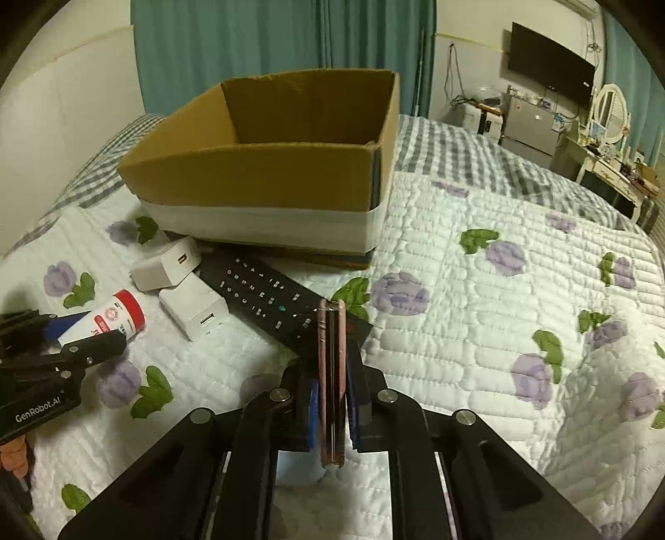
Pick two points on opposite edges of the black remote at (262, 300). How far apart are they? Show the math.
Actual size ≈ 4.3 cm
Endpoints: (249, 322), (280, 272)
Size in the image = √((280 - 249)² + (322 - 272)²) = 59 px
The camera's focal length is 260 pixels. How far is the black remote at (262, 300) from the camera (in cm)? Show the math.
Depth = focal length · actual size / size in the image = 260 · 4.3 / 59 = 18.9 cm
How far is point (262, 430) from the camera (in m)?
0.059
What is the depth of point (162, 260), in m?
0.169
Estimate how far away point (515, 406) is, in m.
0.115
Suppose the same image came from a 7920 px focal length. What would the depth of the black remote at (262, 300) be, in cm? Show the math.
Depth = focal length · actual size / size in the image = 7920 · 4.3 / 59 = 577.2 cm
